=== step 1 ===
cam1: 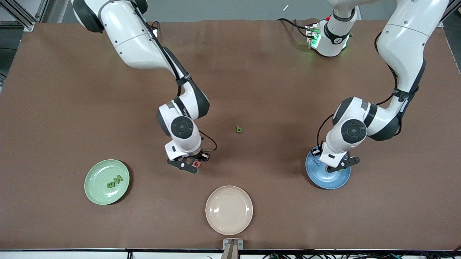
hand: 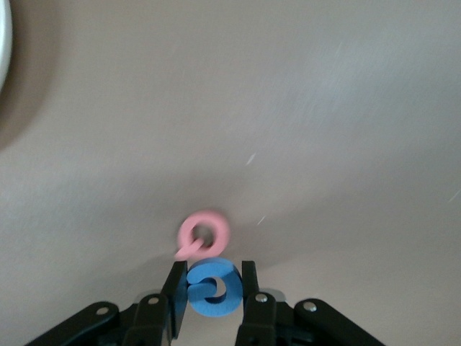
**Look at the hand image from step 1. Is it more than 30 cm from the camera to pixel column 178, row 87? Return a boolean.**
False

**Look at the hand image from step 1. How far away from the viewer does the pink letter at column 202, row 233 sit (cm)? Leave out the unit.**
19.3

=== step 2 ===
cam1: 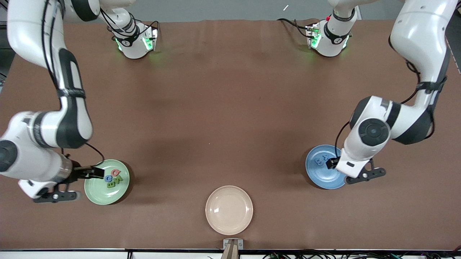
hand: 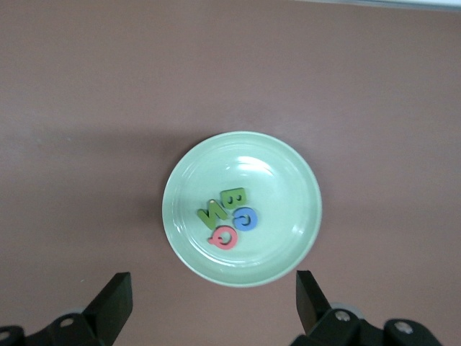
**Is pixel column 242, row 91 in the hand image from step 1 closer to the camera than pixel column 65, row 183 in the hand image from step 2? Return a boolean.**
True

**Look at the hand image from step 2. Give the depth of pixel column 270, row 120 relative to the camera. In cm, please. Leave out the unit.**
35.6

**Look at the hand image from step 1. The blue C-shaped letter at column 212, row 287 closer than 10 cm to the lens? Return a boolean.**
False

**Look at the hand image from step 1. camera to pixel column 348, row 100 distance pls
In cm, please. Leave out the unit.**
18.9

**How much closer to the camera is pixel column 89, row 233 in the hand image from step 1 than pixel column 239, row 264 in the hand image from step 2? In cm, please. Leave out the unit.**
17.6

